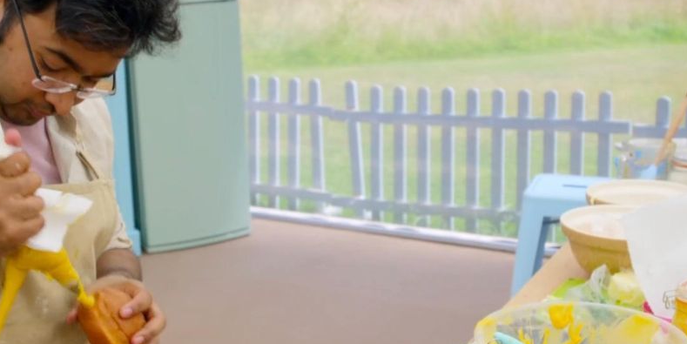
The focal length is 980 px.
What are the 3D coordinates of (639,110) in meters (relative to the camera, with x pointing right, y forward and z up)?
(1.77, 5.94, 0.37)

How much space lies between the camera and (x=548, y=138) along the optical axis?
17.9 feet

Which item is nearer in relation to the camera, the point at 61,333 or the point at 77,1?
the point at 77,1

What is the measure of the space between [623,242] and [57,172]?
1.20 metres

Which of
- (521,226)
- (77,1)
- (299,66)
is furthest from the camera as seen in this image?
(299,66)

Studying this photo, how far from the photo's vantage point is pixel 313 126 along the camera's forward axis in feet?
20.0

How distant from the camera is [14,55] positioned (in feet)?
4.48

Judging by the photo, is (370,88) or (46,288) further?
(370,88)

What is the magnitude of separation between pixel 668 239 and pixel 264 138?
457cm

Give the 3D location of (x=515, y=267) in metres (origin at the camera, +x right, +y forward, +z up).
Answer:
(0.68, 3.88, -0.38)

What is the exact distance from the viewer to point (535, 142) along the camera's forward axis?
6.02 metres

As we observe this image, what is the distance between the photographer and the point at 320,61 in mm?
6965

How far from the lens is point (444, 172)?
5773mm

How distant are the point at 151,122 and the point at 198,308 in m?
1.18

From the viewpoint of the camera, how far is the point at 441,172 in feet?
19.0

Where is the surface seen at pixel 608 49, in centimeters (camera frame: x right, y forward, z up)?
(156, 585, 72)

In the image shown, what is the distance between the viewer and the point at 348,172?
6.28 m

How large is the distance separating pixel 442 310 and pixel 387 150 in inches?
71.4

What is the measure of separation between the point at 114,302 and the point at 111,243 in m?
0.31

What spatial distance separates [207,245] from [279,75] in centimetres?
202

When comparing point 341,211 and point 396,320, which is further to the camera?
point 341,211

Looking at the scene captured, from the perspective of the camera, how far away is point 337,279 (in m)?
4.94

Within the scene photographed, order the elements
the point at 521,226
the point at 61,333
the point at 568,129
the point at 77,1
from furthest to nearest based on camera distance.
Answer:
the point at 568,129 → the point at 521,226 → the point at 61,333 → the point at 77,1
